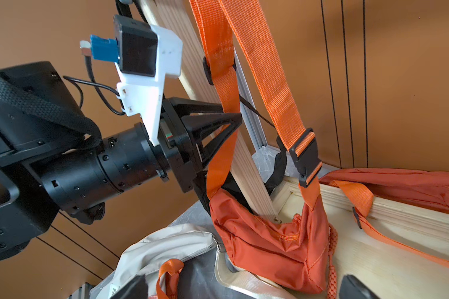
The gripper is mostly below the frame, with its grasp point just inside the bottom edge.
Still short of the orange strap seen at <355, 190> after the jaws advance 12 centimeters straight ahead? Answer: yep
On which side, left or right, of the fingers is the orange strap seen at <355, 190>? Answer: right
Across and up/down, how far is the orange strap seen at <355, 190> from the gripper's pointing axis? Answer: 21.3 centimeters right; 11.1 centimeters down
